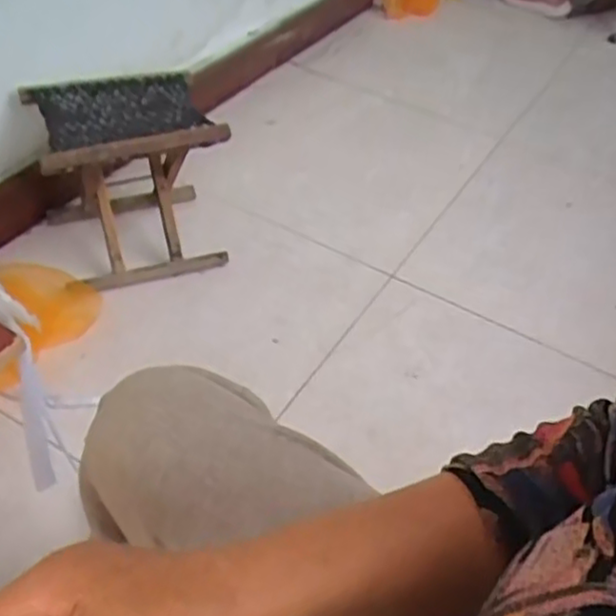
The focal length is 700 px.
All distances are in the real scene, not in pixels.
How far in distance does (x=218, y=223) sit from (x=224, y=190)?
114mm

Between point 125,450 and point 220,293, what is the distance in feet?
2.766

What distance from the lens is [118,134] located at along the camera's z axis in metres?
1.077

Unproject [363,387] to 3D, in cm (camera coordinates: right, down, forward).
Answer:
(9.0, 12.9, 113.4)

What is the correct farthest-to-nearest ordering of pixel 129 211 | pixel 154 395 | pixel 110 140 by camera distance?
pixel 129 211, pixel 110 140, pixel 154 395

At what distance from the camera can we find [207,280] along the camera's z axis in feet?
4.134

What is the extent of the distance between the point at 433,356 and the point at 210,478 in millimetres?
823

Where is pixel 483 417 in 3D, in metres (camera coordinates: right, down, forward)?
(0.283, 0.177, 1.125)

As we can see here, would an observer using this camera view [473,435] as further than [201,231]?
No

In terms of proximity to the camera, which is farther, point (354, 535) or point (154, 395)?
point (154, 395)

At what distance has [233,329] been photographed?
3.938ft

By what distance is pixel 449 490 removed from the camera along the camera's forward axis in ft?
1.045

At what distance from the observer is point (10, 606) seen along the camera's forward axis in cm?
27.1

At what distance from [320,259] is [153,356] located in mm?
383

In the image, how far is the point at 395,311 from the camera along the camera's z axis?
1.242 meters

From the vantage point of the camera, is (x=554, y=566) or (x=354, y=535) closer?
(x=554, y=566)

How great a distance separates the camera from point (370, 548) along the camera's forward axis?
0.286m

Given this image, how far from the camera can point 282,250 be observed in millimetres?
1349

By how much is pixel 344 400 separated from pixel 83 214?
0.616 meters

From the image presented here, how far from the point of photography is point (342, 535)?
28.7 cm

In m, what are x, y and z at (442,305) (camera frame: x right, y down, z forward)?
(0.244, -0.005, 1.265)

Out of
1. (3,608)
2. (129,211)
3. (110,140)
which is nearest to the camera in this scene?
(3,608)

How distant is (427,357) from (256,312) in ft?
1.012
